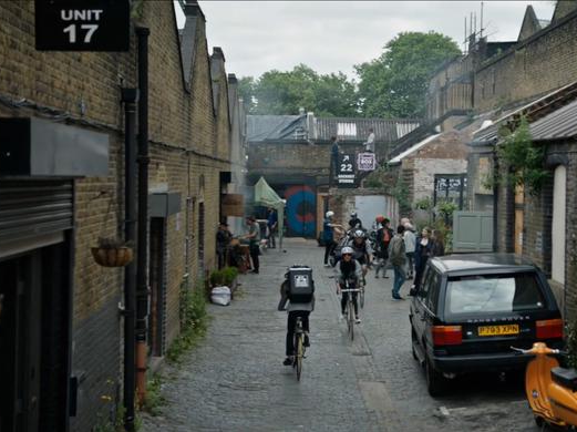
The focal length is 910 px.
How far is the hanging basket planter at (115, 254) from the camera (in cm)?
784.0
